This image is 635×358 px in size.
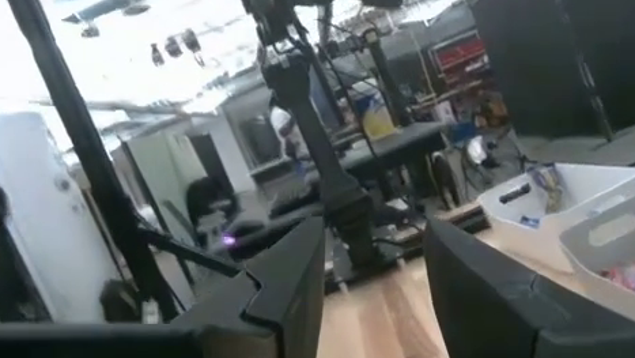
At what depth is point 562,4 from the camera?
3.802 m

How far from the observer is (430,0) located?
4.257 m

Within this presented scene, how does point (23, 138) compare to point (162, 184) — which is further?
point (162, 184)

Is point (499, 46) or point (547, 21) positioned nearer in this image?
point (547, 21)

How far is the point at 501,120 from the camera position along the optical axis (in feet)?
14.340

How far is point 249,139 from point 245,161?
0.753 feet

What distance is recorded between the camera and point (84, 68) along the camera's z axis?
4.275 m

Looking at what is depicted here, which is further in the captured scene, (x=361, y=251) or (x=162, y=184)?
(x=162, y=184)

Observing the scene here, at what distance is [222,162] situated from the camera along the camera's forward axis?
4535 millimetres

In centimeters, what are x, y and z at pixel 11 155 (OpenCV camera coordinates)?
(-249.9, -19.1, 367.0)

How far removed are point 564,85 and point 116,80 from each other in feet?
14.039

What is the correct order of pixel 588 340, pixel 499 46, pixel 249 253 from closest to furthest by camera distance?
pixel 588 340 < pixel 249 253 < pixel 499 46

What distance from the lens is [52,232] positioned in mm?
3795

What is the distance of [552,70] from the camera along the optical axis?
12.990 ft

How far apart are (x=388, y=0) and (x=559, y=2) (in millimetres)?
4246

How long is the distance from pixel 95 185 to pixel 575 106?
4258 mm

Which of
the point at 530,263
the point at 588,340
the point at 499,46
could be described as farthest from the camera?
the point at 499,46

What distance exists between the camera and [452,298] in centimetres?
8.7

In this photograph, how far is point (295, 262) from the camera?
0.262ft

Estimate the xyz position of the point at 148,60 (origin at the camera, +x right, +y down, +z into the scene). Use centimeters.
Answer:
(-165.7, -116.6, 434.7)

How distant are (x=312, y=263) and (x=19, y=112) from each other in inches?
179.40

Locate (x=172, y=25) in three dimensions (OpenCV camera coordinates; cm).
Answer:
(-142.7, -151.0, 431.3)

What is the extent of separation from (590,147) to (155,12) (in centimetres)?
432.9
